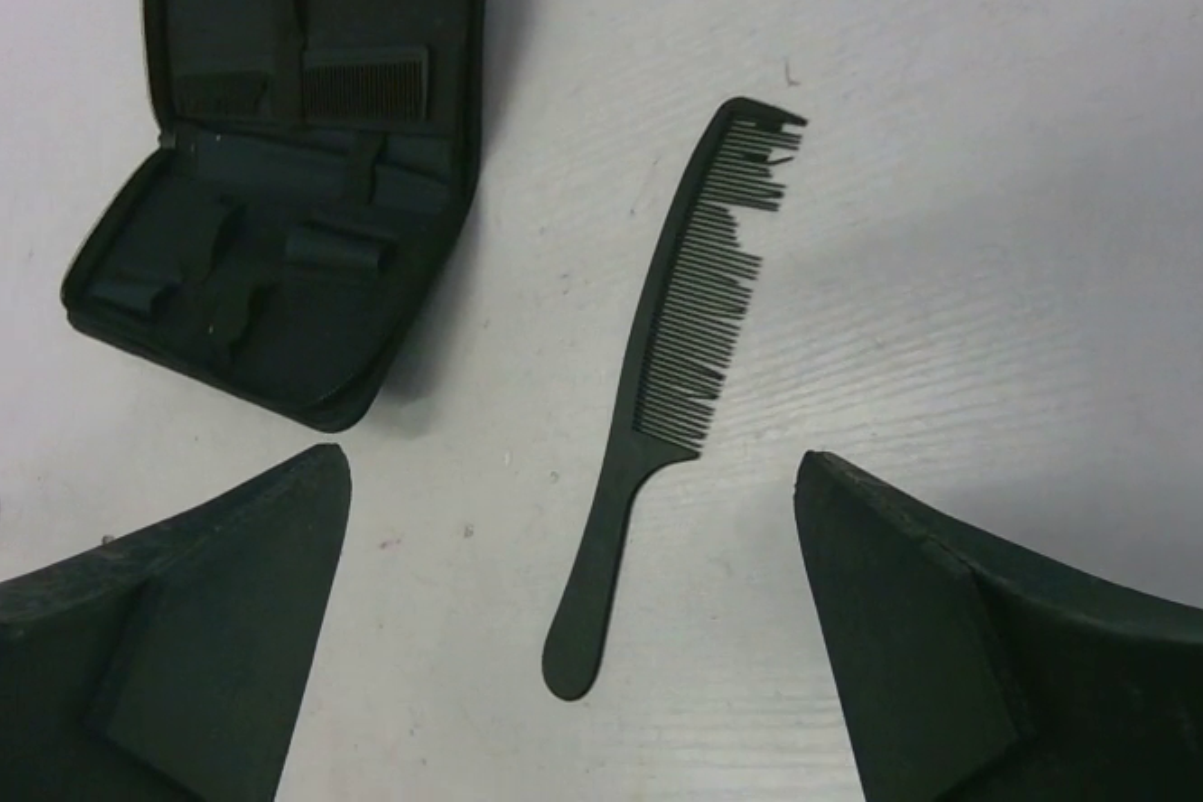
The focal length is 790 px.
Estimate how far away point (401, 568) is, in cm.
30.8
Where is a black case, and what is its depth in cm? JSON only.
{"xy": [270, 242], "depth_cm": 34.4}
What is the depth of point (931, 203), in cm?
21.8
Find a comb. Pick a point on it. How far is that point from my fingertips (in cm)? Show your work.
Where the fingertips would meet: pixel (570, 463), depth ≈ 14.9 cm
Comb: pixel (696, 297), depth ≈ 25.2 cm
Ahead = object depth − fingertip depth = 25.2 − 14.9 = 10.3 cm
Right of the fingertips ≈ 3.8 cm
Down from the fingertips ≈ -4.1 cm
Distance = √(ahead² + right² + down²) = √(10.3² + 3.8² + (-4.1)²) = 11.7 cm
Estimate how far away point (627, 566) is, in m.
0.26
